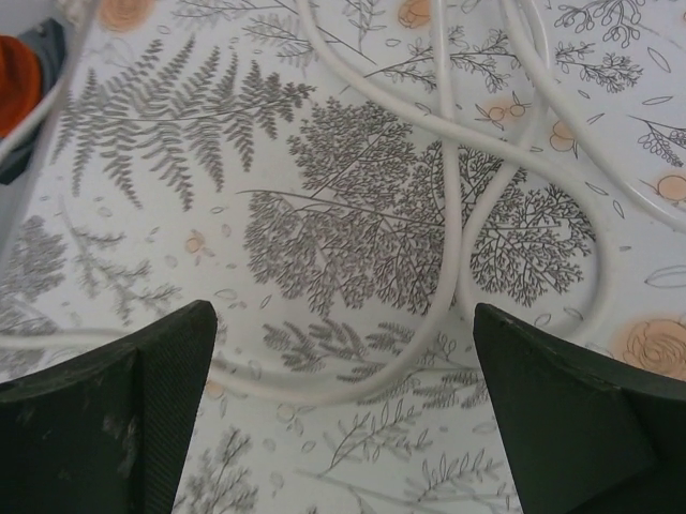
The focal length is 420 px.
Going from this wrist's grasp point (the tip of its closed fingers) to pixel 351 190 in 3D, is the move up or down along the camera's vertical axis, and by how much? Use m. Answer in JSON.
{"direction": "up", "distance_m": 0.051}

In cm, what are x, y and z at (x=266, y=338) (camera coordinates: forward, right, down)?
(19.8, -3.4, 3.8)

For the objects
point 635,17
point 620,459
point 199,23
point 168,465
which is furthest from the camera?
point 199,23

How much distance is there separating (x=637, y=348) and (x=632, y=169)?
7.4 cm

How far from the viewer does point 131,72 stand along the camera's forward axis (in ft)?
0.795

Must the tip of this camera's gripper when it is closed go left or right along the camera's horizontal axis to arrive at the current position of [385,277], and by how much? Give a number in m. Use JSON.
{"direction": "right", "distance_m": 0.020}

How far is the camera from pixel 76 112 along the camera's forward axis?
24.7cm

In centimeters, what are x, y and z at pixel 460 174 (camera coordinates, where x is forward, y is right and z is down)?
(19.0, 5.5, -3.8)

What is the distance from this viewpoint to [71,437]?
0.239ft

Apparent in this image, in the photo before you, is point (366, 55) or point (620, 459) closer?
point (620, 459)

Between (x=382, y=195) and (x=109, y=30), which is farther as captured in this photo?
(x=109, y=30)

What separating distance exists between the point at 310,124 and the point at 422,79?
59 mm

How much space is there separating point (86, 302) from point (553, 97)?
253 millimetres

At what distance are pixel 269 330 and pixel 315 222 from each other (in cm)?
5.6

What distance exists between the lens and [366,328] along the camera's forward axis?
18.8 centimetres

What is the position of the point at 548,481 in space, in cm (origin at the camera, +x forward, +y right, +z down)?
(9.4, 4.7, 5.0)

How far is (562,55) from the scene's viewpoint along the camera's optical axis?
0.618ft

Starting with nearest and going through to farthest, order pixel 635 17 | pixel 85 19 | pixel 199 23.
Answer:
pixel 635 17 → pixel 199 23 → pixel 85 19

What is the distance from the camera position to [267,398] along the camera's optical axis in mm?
194

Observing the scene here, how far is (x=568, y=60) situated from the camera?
0.615 ft

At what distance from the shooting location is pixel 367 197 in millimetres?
198

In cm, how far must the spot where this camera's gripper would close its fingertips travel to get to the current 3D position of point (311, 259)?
5.5

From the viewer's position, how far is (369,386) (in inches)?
7.26

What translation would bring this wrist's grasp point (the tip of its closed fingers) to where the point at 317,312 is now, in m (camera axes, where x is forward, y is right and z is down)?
(0.045, -0.011, 0.006)

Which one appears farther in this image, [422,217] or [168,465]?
[422,217]

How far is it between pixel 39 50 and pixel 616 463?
385mm
